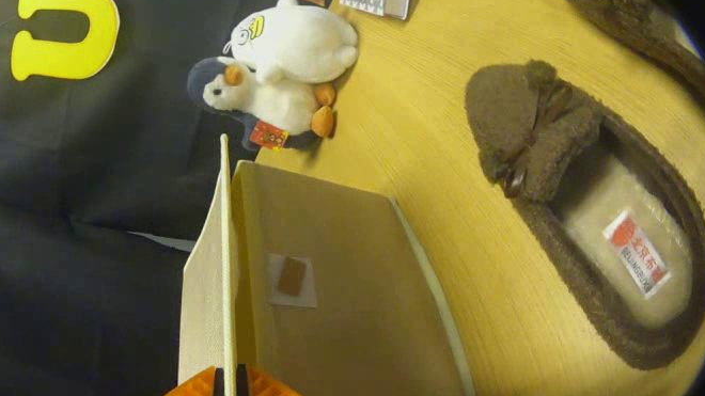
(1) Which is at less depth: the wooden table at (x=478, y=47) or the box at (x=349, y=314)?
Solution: The box is in front.
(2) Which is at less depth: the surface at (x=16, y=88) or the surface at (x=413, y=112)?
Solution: The surface at (x=413, y=112) is in front.
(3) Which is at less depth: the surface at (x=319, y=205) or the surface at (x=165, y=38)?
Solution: The surface at (x=319, y=205) is in front.
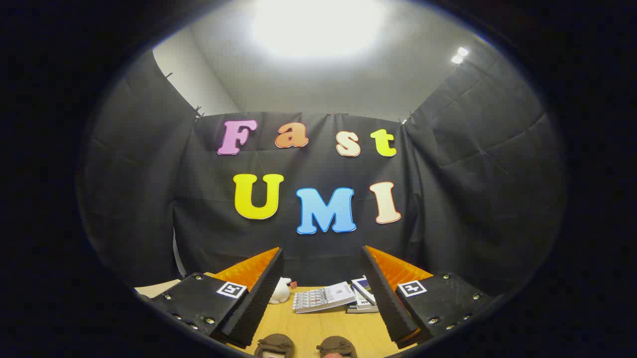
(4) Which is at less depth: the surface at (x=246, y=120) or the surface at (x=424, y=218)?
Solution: The surface at (x=424, y=218) is in front.
